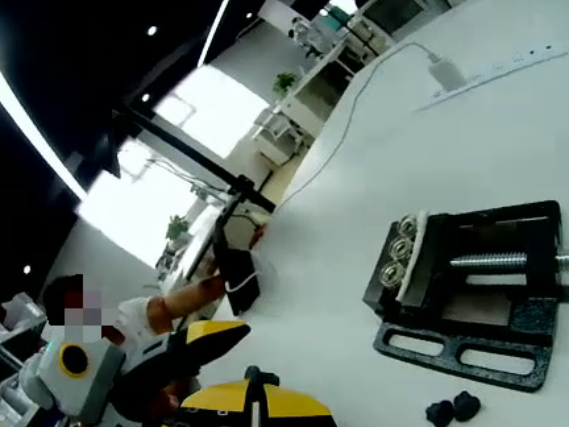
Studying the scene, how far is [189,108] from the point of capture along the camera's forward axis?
4.281m

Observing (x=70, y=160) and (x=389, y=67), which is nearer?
(x=389, y=67)

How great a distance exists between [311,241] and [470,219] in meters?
0.288

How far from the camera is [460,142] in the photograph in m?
0.287

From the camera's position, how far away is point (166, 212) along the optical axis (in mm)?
3867

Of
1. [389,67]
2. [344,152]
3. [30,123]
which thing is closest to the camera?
[344,152]

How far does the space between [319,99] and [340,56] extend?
0.704 m

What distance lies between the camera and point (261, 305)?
18.34 inches

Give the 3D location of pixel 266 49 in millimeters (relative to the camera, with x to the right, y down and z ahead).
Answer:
(-248, -3176, 4715)

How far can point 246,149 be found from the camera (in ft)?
15.538

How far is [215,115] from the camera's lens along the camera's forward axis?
4471 millimetres

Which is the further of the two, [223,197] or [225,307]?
[223,197]

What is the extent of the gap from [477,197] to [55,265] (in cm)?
475.4

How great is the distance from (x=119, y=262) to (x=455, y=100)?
4297mm

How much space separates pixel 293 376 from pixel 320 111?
12.214 feet

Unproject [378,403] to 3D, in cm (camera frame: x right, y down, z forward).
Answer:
(7.9, 14.4, 17.3)

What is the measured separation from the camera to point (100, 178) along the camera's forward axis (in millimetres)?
3460

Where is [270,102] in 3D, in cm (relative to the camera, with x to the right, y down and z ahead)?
(-20.6, -201.2, 475.5)

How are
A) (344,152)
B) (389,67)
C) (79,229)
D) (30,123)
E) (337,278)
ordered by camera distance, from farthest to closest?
1. (79,229)
2. (30,123)
3. (389,67)
4. (344,152)
5. (337,278)

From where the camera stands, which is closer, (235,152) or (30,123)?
(30,123)

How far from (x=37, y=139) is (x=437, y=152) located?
7.515 feet

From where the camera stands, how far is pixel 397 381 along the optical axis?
0.176 metres

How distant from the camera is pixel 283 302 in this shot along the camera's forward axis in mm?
406
